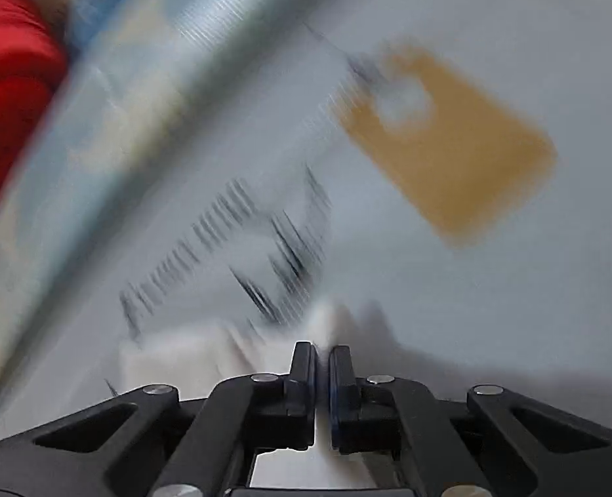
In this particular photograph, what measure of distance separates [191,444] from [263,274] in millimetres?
179

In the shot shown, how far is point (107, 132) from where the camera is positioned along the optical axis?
0.441m

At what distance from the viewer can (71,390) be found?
334 millimetres

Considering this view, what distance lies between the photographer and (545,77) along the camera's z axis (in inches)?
7.43

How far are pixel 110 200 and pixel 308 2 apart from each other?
22.3cm

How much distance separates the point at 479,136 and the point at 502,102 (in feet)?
0.065

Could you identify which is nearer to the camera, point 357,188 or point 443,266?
point 443,266

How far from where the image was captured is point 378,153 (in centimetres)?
23.3

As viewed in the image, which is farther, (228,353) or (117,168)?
(117,168)

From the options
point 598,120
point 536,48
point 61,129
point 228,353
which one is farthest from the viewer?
point 61,129

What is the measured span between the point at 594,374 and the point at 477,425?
0.277 ft

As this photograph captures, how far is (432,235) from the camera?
19.7 centimetres

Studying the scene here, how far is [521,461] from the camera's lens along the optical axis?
64mm

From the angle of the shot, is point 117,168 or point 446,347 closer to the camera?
point 446,347

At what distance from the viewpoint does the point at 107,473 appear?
6.1 centimetres

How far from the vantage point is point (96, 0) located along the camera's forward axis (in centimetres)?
64.4

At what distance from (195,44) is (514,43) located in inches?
10.58

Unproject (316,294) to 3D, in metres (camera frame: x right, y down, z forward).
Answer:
(0.005, 0.021, 0.223)

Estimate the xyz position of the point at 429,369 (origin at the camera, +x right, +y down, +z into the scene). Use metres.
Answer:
(0.046, 0.045, 0.177)

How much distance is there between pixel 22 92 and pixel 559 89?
1.925ft

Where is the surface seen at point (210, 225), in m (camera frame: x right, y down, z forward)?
(-0.058, -0.014, 0.294)

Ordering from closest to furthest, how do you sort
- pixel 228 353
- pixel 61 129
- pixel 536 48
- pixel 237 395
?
pixel 237 395, pixel 536 48, pixel 228 353, pixel 61 129

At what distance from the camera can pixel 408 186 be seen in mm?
214
